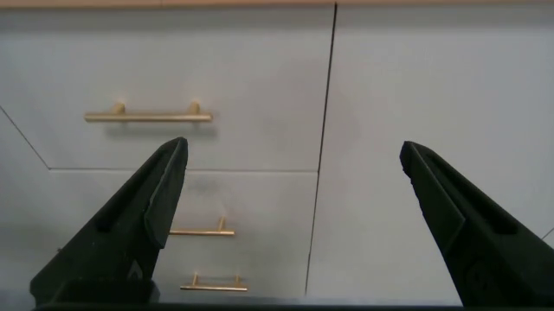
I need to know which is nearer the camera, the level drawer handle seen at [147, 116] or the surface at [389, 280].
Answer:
The level drawer handle seen at [147, 116]
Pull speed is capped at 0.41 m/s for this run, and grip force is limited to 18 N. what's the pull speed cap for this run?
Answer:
The pull speed cap is 0.41 m/s.
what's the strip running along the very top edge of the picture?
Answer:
wooden countertop edge
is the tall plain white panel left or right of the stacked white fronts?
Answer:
Right
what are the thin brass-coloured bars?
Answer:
drawer handles
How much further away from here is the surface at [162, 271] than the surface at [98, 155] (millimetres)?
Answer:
247mm
